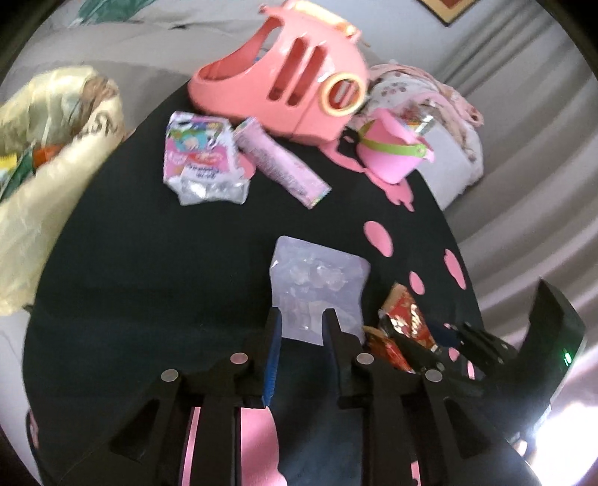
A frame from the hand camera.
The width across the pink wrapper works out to 1.3 inches.
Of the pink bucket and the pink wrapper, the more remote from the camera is the pink bucket.
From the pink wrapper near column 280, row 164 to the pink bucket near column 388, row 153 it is 6.8 inches.
